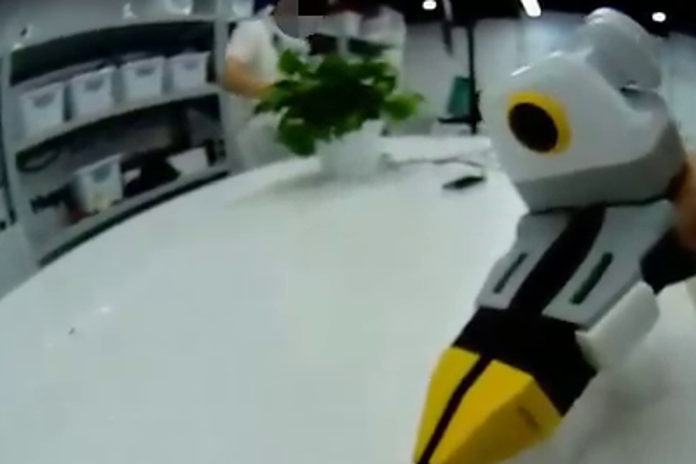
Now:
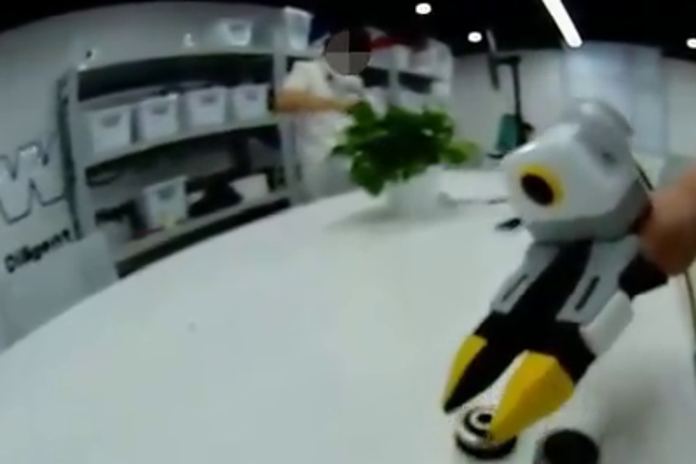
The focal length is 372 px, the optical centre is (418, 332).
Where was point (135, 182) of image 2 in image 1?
[70, 164]
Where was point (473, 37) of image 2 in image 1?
[428, 5]
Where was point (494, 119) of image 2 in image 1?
[446, 83]
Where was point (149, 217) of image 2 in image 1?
[84, 199]
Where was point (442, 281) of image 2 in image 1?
[373, 254]
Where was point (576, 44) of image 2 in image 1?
[535, 13]
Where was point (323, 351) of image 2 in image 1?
[201, 364]
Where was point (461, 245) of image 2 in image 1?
[402, 208]
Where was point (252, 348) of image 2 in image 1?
[124, 359]
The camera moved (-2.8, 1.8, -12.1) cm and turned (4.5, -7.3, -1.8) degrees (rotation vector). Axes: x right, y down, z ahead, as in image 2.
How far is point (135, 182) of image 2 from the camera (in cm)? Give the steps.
Same point in image 1: (70, 164)
Lens distortion: too large to triangulate
Depth: about 181.8 cm
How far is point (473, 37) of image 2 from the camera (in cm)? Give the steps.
Same point in image 1: (428, 5)
Lens distortion: too large to triangulate
Depth: about 416.1 cm
